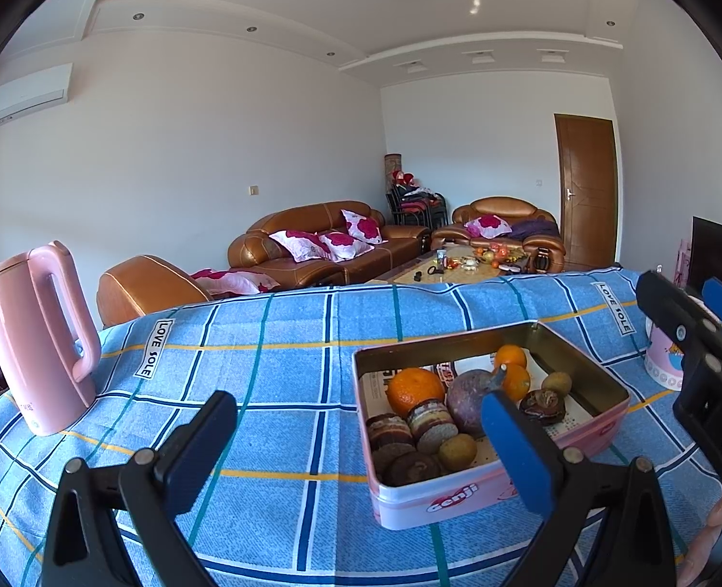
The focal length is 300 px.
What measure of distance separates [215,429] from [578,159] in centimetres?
450.5

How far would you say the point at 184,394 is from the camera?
0.27 m

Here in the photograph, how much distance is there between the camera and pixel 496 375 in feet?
0.62

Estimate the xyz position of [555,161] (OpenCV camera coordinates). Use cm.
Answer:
(263.4, -182.7, 305.3)

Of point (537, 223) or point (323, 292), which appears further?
point (537, 223)

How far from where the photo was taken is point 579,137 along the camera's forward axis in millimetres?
2739

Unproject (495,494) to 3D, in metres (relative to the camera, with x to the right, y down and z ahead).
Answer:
(0.082, 0.120, 0.133)

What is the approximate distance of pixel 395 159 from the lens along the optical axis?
13.857 ft

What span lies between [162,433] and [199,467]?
217 mm

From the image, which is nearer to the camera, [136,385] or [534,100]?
[136,385]

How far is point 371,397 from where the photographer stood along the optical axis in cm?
25.2

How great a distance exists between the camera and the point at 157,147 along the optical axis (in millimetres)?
1675

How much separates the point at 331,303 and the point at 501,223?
3292 millimetres

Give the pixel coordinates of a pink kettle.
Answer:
(35, 336)

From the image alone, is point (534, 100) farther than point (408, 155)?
No

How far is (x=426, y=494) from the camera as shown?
0.12m

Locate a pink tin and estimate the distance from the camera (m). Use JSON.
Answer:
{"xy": [467, 497], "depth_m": 0.129}

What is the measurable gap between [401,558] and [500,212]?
382.9cm

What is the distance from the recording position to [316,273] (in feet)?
6.57

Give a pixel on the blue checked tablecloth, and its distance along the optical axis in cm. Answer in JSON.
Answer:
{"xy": [270, 365], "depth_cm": 29.8}
